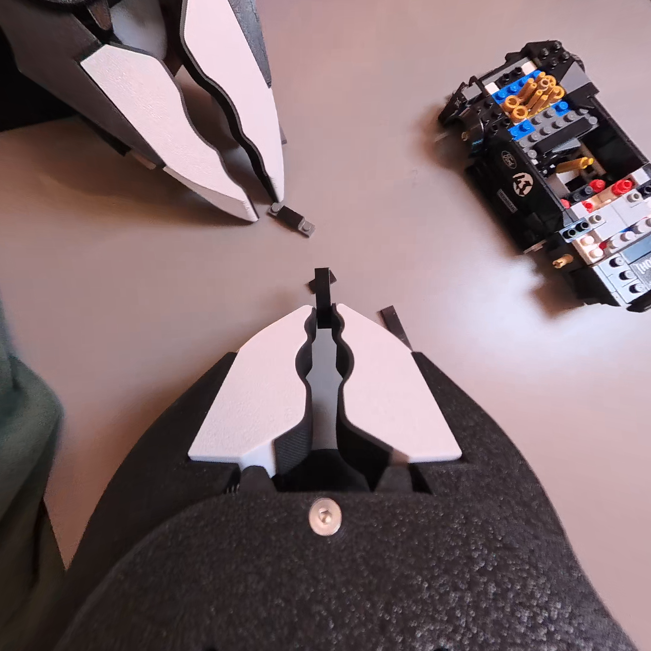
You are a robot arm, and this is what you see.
The spot at pixel (263, 466) appears at a camera distance of 6.6cm.
The spot at pixel (347, 219) appears at a camera distance of 17.8cm.
The spot at pixel (418, 164) appears at a camera distance of 18.1cm.
The spot at pixel (312, 196) appears at a camera distance of 18.2cm.
The spot at pixel (520, 428) appears at a camera distance of 15.8cm.
The spot at pixel (577, 228) appears at a camera distance of 14.8cm.
